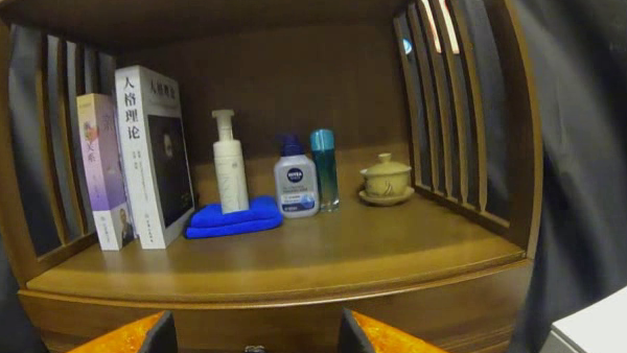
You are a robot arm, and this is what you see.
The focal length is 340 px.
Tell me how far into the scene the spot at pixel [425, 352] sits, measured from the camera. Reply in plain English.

Looks like 10.1 cm.

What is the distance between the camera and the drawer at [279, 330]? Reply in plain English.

I'd estimate 26.7 cm.

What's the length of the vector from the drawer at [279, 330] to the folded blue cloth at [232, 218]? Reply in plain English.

Approximately 21.4 cm.

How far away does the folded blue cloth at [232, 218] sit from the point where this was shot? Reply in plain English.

I'd estimate 44.4 cm.

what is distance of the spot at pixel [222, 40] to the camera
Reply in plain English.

Depth: 57.2 cm.

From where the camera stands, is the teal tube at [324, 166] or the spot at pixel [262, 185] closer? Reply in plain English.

The teal tube at [324, 166] is closest.

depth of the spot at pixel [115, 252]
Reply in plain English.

The spot at pixel [115, 252] sits about 37.9 cm away.

